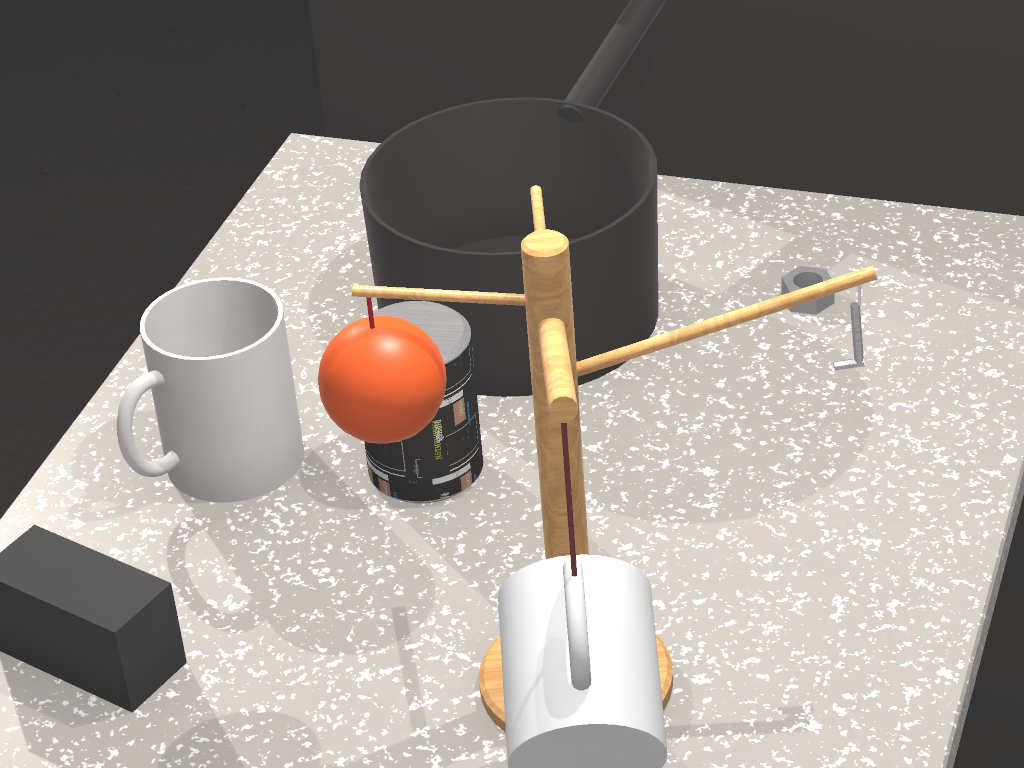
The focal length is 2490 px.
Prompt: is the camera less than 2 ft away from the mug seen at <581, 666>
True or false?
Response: false

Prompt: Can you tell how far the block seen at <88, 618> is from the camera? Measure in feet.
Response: 4.6 ft

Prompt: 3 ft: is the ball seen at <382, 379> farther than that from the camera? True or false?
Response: true

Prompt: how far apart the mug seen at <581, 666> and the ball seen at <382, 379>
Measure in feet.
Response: 0.6 ft

